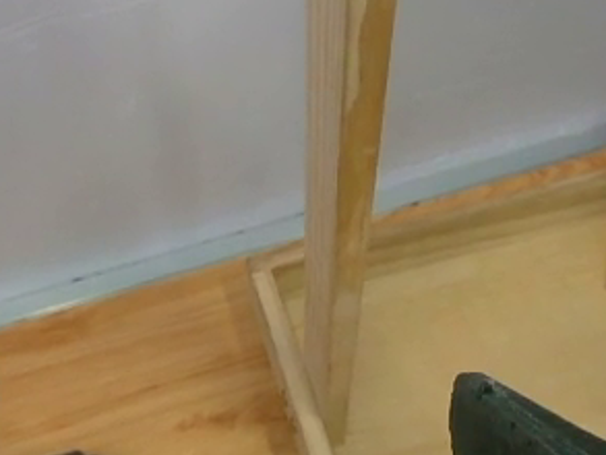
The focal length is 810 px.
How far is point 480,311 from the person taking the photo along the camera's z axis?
0.630 m

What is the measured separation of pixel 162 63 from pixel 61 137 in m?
0.089

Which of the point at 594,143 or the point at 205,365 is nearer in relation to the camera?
the point at 205,365

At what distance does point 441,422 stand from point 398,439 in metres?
0.034

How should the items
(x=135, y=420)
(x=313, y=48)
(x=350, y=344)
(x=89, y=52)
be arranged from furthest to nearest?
(x=135, y=420), (x=89, y=52), (x=350, y=344), (x=313, y=48)

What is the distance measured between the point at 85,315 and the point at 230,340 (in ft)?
0.396

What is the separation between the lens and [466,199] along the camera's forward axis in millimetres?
721

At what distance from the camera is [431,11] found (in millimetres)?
598

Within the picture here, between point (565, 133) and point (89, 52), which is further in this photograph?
point (565, 133)

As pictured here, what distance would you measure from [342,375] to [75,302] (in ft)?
0.890

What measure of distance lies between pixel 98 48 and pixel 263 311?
0.212 m

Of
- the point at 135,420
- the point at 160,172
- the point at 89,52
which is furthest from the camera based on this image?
the point at 160,172

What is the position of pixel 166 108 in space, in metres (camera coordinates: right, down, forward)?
(-0.098, -0.084, 0.573)

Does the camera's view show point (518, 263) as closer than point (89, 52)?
No

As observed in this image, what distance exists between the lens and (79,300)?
0.648 metres

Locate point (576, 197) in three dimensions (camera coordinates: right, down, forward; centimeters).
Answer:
(21.3, -2.2, 66.4)

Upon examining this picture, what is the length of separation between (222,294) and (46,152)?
0.180 metres

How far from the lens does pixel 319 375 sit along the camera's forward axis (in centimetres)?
49.3

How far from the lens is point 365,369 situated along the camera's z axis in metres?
0.599

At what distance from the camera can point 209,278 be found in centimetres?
65.7

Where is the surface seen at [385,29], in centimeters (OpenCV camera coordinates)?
(2.7, -6.7, 28.4)

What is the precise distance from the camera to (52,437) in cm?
56.8

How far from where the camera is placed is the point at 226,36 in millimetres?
545
